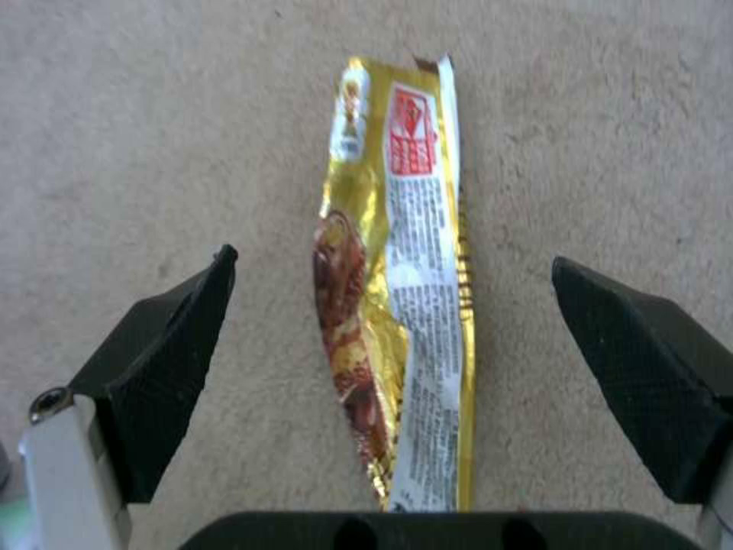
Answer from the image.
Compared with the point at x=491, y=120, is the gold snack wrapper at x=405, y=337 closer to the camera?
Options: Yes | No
Yes
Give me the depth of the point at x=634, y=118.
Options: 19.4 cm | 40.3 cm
19.4 cm
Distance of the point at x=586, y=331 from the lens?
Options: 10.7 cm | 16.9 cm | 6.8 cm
10.7 cm
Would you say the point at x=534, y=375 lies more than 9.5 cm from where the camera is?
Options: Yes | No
Yes
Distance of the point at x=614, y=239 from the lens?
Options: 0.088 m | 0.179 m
0.179 m
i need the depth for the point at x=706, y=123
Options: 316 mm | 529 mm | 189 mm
189 mm
